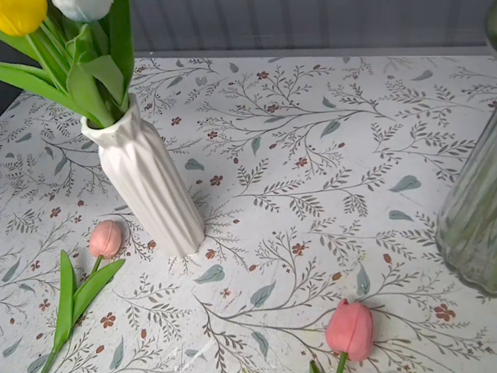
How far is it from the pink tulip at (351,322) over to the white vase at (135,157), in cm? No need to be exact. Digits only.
22
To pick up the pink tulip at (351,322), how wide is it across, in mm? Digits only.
34
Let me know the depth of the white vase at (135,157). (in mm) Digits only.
342
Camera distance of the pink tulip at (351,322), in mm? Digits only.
321
